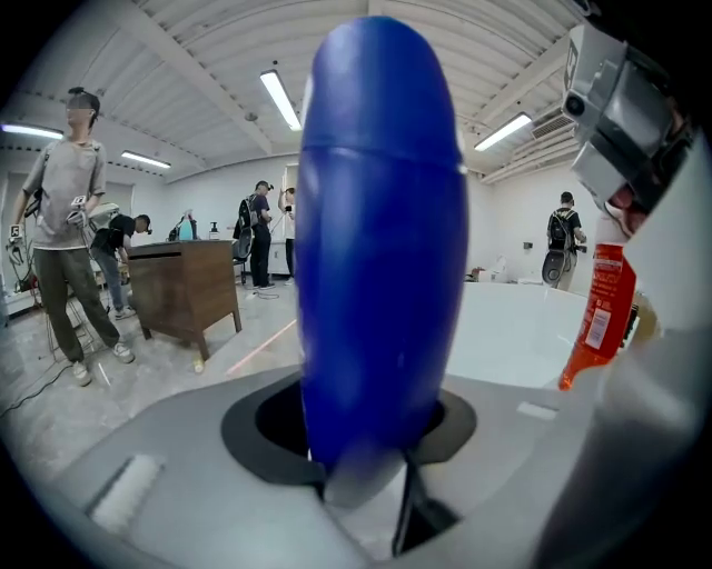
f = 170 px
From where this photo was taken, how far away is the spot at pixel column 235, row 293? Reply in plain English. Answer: 1.17 metres.
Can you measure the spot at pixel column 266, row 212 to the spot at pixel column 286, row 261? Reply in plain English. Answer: ~1.02 metres
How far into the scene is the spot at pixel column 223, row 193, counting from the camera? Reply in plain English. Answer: It's roughly 3.12 metres from the lens.
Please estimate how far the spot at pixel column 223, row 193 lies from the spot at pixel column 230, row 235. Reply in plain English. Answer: ~1.06 metres
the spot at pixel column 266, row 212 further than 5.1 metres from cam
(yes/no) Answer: no
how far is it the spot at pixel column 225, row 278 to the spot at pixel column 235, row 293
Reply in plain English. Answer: They're about 0.18 metres apart.
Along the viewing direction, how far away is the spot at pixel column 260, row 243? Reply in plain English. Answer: 2.38 metres from the camera.
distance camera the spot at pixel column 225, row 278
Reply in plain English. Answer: 1.04 metres or so.
